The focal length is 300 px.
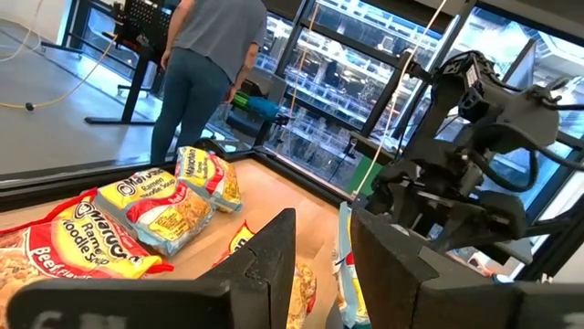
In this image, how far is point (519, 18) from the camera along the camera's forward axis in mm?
2622

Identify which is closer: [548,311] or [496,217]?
[548,311]

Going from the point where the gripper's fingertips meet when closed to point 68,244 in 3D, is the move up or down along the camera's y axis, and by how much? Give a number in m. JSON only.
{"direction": "down", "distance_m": 0.045}

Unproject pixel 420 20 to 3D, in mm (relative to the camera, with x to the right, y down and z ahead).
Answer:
(1223, -1431, 2860)

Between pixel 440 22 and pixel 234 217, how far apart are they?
10.498 ft

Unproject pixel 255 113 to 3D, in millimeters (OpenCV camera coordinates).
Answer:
(-285, -392, 2166)

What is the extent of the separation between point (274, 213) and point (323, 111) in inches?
113.09

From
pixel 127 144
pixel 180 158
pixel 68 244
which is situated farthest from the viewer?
pixel 127 144

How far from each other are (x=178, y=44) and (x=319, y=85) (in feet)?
6.282

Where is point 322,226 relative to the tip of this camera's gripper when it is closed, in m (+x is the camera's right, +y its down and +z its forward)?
(0.048, 0.104, 0.513)

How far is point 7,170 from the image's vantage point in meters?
1.581

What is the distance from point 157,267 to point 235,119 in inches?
111.61

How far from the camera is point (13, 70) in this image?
2.720 m

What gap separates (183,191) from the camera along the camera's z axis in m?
0.410

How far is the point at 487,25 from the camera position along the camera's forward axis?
276.1 centimetres

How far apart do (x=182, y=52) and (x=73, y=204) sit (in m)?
1.548

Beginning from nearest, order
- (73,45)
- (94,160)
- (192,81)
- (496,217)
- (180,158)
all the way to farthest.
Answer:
1. (496,217)
2. (180,158)
3. (192,81)
4. (94,160)
5. (73,45)

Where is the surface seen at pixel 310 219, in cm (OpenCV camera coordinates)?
(3.3, 11.0, 62.2)

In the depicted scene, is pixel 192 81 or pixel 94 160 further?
pixel 94 160

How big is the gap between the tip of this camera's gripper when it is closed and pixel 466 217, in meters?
0.313

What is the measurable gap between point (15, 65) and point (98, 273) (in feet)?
12.529

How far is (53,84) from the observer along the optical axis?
2.856 metres

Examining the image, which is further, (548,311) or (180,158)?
(180,158)

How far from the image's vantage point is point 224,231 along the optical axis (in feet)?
1.456

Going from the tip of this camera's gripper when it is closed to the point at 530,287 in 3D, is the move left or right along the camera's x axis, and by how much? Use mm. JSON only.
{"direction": "right", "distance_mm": 18}

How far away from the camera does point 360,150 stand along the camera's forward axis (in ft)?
4.087

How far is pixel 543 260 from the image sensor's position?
25.87 inches
